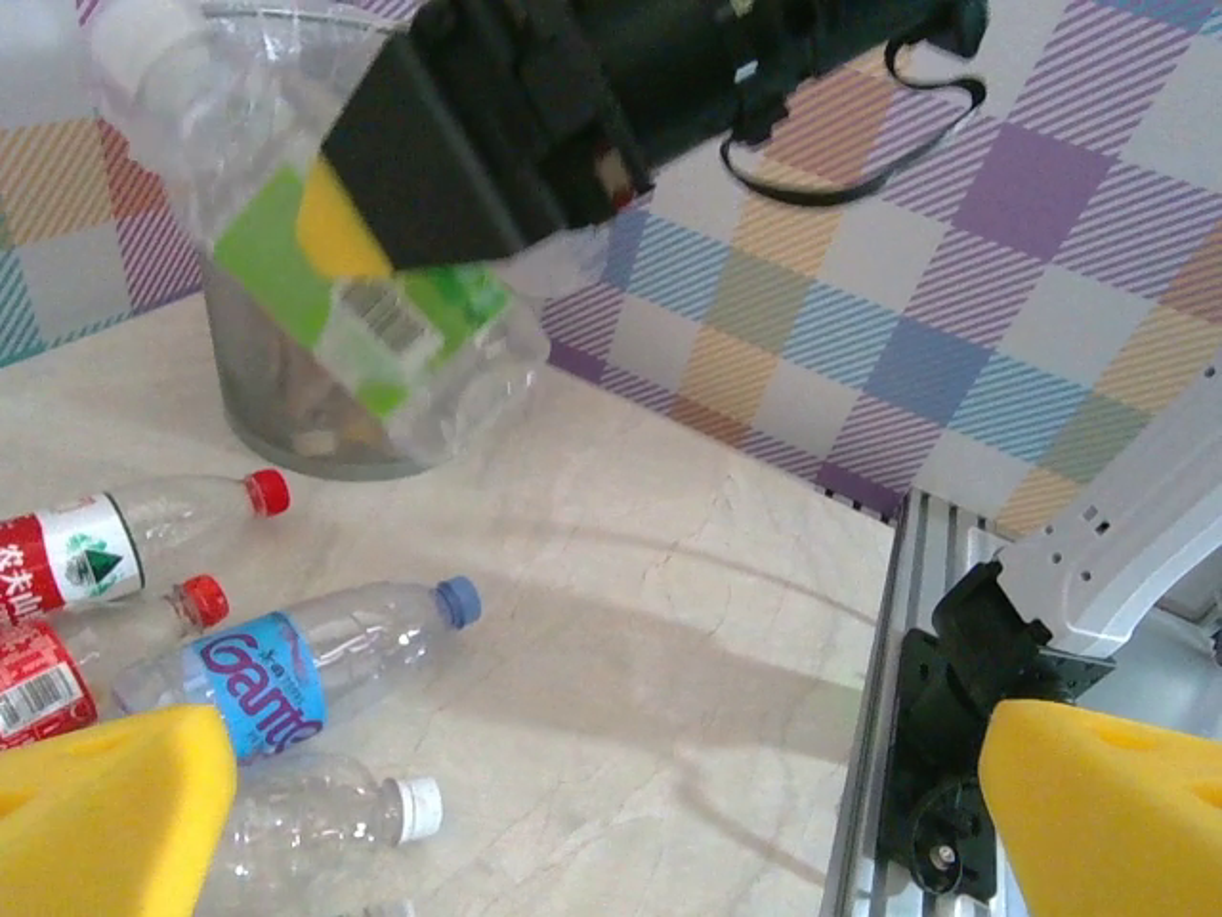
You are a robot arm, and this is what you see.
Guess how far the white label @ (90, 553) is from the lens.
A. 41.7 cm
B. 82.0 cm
A.
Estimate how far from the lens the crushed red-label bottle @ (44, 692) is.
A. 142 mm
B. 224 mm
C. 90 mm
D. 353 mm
D.
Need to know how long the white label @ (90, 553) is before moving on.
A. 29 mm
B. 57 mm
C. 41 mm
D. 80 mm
B.
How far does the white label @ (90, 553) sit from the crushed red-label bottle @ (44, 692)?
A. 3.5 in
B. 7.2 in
A.
